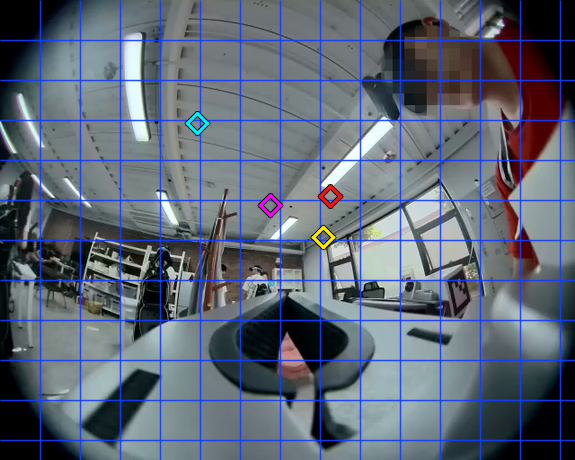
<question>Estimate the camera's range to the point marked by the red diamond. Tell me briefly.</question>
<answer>About 9.2 ft from the camera.</answer>
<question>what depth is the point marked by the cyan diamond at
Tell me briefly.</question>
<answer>4.2 ft from the camera.</answer>
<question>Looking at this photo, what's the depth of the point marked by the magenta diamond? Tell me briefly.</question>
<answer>Looks like 9.9 ft.</answer>
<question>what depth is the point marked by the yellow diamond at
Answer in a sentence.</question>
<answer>I'd estimate 14.1 ft.</answer>
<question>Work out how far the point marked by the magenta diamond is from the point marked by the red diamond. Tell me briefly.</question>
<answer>Roughly 4.3 ft.</answer>
